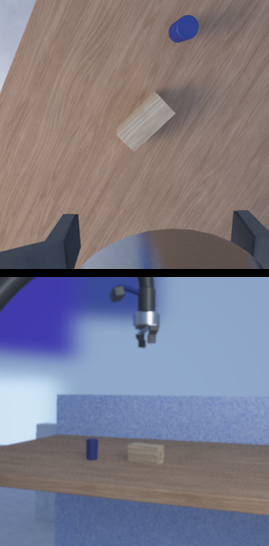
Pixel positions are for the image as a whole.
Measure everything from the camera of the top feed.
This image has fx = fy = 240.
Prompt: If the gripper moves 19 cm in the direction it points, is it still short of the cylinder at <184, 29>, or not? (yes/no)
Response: Yes

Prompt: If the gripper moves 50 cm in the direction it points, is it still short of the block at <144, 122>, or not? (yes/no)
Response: No

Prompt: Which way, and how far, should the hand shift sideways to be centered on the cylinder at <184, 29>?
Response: 2.5 in right

